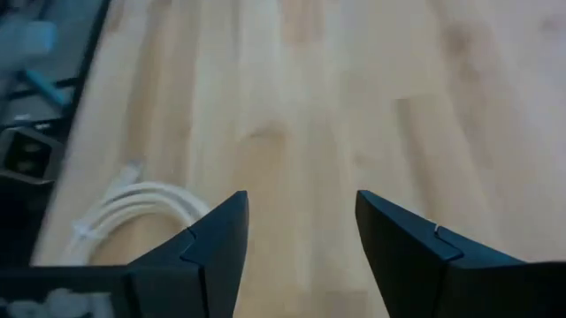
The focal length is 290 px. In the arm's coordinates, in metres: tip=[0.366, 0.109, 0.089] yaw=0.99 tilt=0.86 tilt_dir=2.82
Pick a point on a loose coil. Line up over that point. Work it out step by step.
Loose coil: at (133, 210)
Spot straight below the gripper: (341, 250)
Gap right in the picture: about -0.170 m
Gap up in the picture: about 0.038 m
Picture right, in the arm's axes = (cos(yaw), sin(yaw)) = (cos(0.99), sin(0.99)) = (0.549, 0.836)
Picture up, in the arm's axes = (-sin(yaw), cos(yaw)) = (-0.836, 0.549)
Move = gap right * picture right + gap up * picture up = -0.170 * (0.549, 0.836) + 0.038 * (-0.836, 0.549) = (-0.125, -0.121) m
Goal = tip + move = (0.366, 0.109) + (-0.125, -0.121) = (0.241, -0.012) m
Length of the move = sqrt((-0.125)^2 + (-0.121)^2) = 0.174 m
Already lined up (within 0.02 m)? 0.174 >= 0.02, so no
